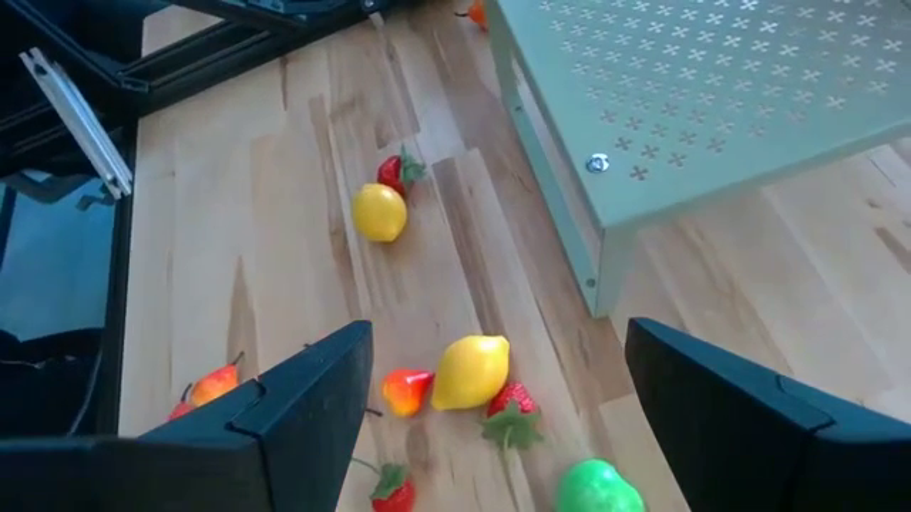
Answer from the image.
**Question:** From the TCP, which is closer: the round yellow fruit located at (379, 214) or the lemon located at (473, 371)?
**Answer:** lemon

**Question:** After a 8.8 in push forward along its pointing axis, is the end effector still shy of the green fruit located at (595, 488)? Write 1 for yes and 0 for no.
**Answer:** 0

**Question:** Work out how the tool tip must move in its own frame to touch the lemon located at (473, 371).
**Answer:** left: 0.2 in, then down: 4.5 in, then forward: 5.9 in

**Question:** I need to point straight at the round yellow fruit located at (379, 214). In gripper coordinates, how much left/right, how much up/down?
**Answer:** left: 3.0 in, then down: 1.6 in

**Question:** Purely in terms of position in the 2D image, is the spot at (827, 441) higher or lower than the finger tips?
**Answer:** lower

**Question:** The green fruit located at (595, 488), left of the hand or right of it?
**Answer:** right

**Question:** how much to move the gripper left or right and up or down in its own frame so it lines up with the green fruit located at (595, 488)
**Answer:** right: 2.5 in, then down: 6.4 in

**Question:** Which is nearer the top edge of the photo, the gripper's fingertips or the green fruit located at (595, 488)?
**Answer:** the gripper's fingertips

